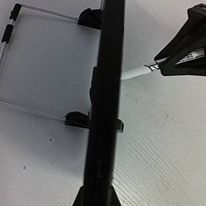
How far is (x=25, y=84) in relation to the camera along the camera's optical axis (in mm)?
254

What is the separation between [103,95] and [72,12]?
0.942ft

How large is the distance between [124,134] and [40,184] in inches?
5.01

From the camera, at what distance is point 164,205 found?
271mm

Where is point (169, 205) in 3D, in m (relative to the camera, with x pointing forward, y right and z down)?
(0.273, 0.097, 0.153)

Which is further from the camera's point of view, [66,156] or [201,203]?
[201,203]

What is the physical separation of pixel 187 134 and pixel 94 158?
11.48 inches

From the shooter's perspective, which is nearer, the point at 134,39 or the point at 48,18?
the point at 48,18

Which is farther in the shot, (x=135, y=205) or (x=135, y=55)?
(x=135, y=55)

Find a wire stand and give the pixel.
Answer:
(0, 66)

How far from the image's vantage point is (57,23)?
0.964 feet

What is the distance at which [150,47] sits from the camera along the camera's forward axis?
338 millimetres

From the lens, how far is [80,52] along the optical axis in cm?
29.3

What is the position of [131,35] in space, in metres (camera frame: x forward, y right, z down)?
(0.333, 0.048, -0.112)

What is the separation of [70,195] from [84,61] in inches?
7.11

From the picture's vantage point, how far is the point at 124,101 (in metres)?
0.294

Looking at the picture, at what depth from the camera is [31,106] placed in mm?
249

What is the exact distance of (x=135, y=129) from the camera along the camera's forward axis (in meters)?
0.288
